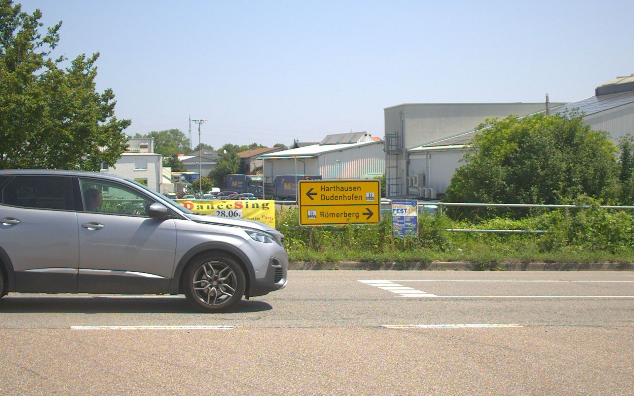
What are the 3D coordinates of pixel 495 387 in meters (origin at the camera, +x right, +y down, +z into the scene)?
(1.33, 1.41, 8.30)

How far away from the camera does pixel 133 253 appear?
42.6 ft

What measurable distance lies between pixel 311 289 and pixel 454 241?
9.20 meters

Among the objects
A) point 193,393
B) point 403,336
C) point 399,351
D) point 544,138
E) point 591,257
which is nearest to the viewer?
point 193,393

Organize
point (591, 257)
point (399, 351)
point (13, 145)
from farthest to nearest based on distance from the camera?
point (13, 145) → point (591, 257) → point (399, 351)

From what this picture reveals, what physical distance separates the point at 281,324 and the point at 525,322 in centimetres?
277

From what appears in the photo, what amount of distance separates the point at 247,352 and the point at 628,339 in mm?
3981

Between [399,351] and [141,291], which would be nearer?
[399,351]

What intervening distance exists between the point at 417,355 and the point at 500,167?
1116 inches

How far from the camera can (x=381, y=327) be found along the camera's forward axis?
11932 mm

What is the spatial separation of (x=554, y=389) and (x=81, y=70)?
2353 centimetres

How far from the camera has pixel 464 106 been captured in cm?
7798

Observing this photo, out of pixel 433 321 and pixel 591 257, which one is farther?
pixel 591 257

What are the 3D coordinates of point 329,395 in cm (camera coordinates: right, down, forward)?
(10, 141, 796)

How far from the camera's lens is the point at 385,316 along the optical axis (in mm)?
12933

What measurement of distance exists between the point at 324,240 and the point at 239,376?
45.1ft

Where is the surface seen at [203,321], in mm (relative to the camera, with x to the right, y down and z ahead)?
(-1191, 1357, 12098)

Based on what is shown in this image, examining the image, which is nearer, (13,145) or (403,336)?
(403,336)

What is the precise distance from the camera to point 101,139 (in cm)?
2712

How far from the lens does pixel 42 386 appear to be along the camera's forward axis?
26.7ft

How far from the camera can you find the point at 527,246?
83.7 feet

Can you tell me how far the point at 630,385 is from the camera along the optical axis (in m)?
8.64

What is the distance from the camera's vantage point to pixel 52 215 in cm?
1261
